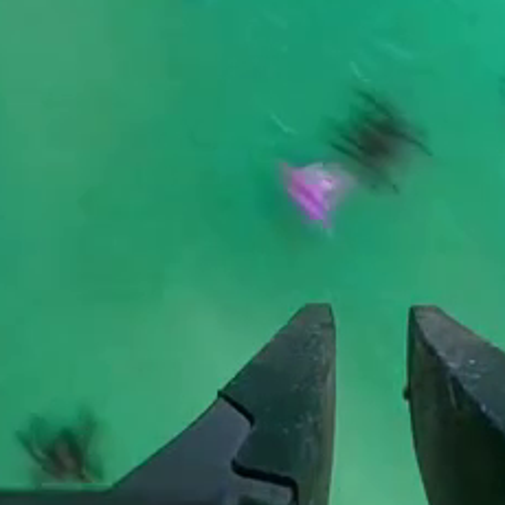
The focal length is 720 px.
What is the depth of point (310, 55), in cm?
25.1
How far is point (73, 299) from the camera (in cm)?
24.7
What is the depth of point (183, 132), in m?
0.25
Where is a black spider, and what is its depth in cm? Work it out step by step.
Location: (378, 137)
Endpoints: (354, 162), (401, 115)
Span in pixels = √((401 − 354)² + (162 − 115)²) = 66 px
True span ≈ 2.4 cm
Distance from the camera = focal length × true span / span in pixels = 720 × 2.4 / 66 = 26.2 cm
